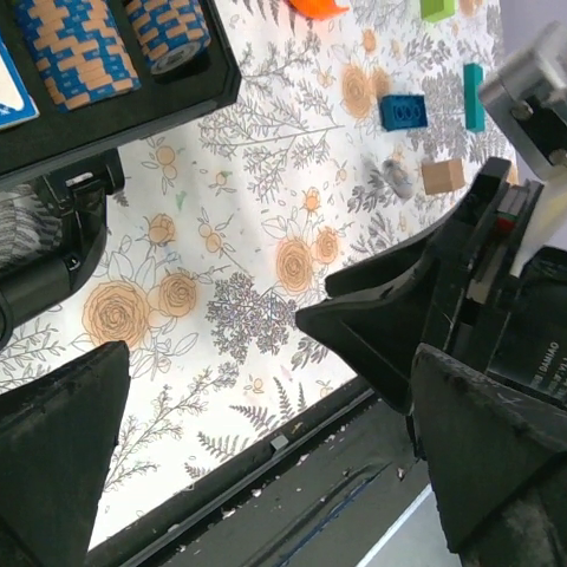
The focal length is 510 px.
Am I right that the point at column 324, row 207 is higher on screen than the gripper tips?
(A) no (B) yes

(B)

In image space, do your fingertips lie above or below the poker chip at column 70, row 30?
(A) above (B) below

(B)

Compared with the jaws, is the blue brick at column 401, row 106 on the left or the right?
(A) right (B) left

(A)

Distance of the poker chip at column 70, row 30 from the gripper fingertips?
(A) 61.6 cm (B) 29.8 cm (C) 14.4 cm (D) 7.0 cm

(C)

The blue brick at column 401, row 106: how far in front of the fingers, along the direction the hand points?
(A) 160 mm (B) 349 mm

(B)

